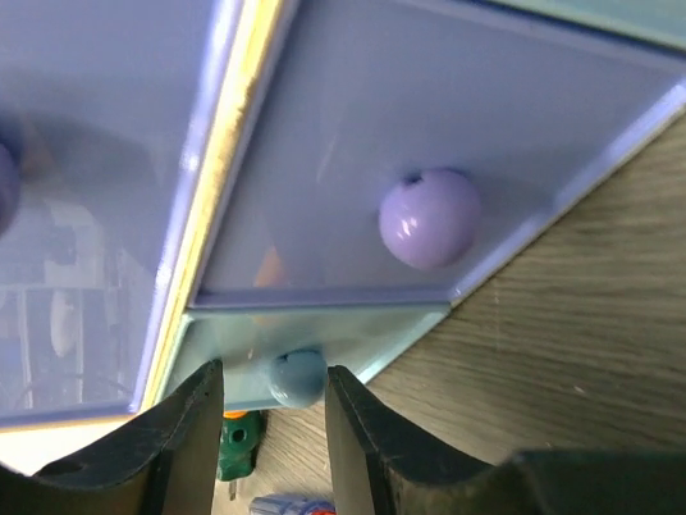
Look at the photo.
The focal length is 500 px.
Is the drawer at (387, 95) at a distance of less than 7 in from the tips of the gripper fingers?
Yes
